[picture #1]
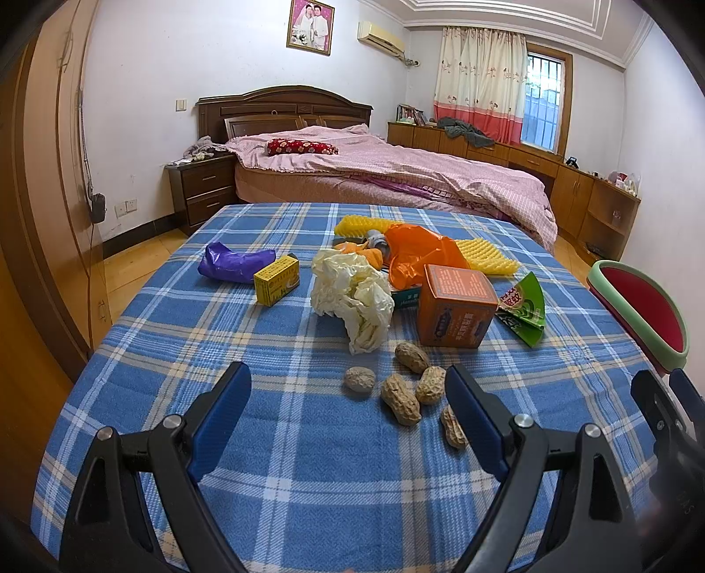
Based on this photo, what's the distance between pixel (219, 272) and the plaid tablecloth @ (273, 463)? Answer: 18.0 cm
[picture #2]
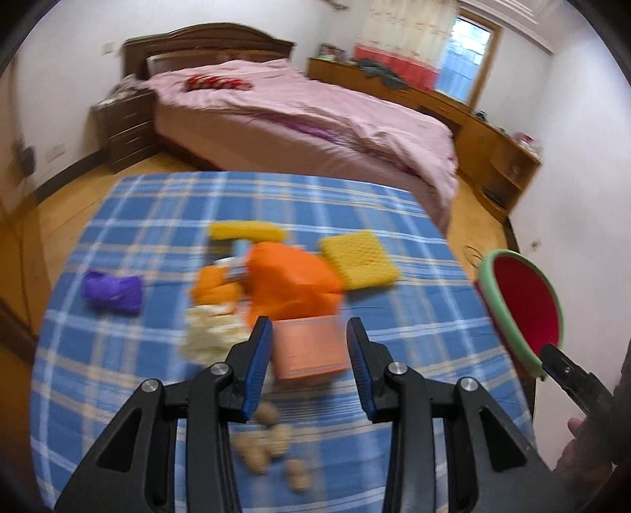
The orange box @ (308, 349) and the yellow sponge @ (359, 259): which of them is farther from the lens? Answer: the yellow sponge
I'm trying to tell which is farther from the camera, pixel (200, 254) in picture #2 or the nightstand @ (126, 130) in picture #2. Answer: the nightstand @ (126, 130) in picture #2
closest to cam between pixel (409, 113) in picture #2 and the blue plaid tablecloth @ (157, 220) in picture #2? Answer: the blue plaid tablecloth @ (157, 220) in picture #2
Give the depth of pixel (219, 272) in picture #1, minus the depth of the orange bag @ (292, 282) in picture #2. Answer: 6.0 cm
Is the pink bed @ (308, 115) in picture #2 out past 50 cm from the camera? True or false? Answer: true
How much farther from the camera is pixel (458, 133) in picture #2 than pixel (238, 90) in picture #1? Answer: 65.4 cm
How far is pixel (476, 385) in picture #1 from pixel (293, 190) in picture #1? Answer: 141.1 cm
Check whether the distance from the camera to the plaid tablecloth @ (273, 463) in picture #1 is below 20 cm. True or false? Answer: true
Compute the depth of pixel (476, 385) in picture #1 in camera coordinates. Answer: 8.6 cm
